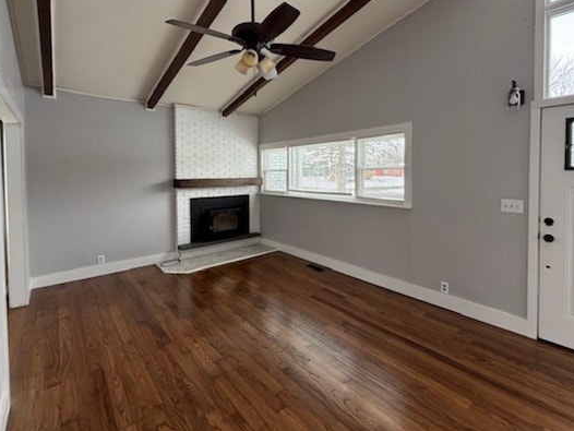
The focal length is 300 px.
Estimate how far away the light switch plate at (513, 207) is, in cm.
273.4
